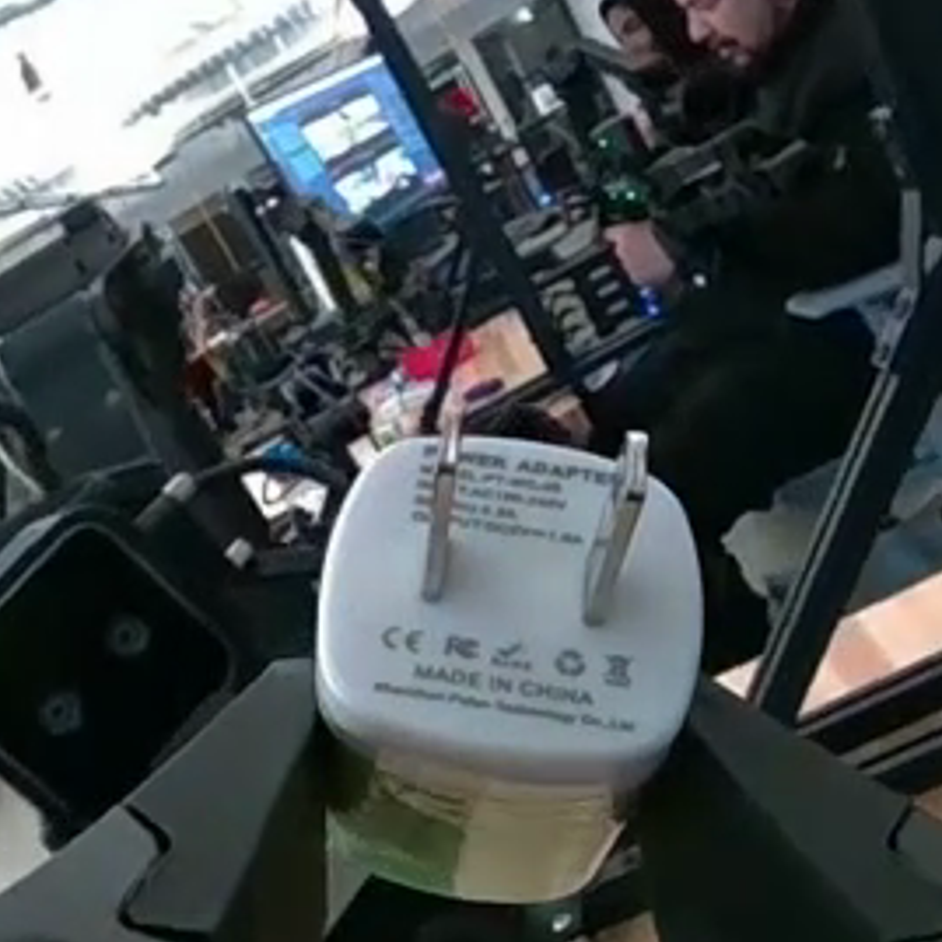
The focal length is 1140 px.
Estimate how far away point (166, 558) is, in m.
0.214
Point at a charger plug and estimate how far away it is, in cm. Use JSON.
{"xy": [506, 618], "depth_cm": 8.9}
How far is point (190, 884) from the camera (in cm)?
6.5
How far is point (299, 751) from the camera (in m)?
0.085
